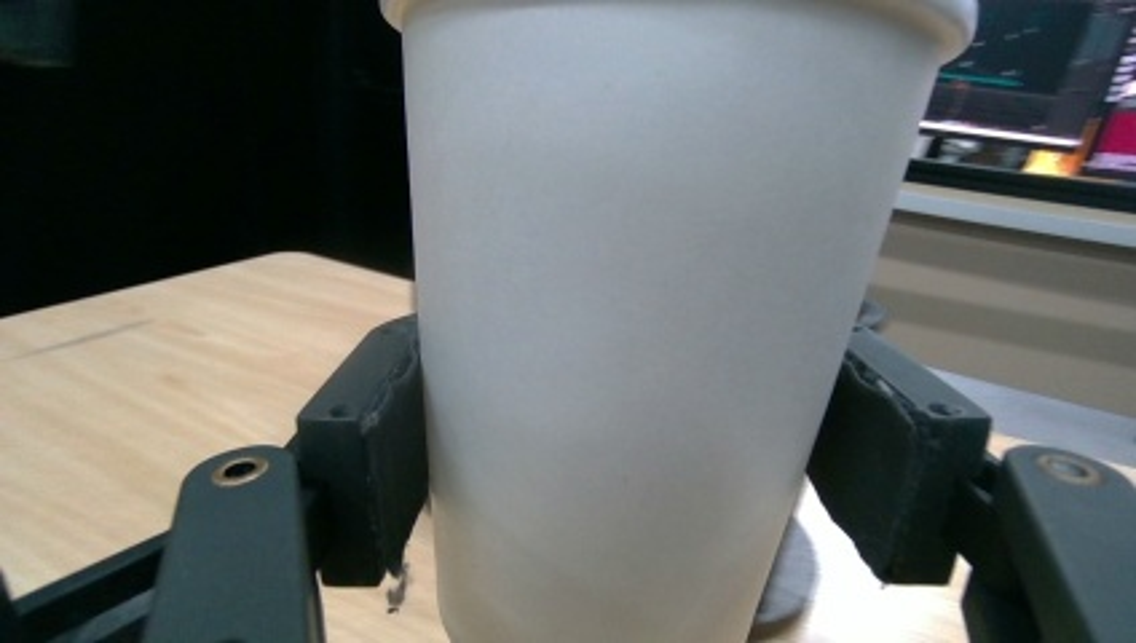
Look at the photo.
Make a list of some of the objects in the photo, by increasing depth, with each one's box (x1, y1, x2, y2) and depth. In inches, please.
gray round object: [748, 517, 817, 640]; 9.2 in
computer monitor: [922, 0, 1136, 150]; 46.5 in

